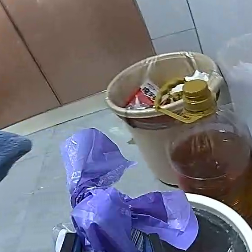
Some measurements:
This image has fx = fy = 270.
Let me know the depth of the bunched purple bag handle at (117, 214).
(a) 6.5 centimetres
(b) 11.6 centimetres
b
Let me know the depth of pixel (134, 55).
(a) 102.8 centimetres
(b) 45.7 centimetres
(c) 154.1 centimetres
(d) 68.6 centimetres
a
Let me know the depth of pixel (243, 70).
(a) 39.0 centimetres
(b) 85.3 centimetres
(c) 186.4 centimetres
a
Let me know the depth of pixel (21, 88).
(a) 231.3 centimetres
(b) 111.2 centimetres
b
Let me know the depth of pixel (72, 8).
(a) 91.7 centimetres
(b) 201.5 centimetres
a
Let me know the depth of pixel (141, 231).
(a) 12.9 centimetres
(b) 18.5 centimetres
a
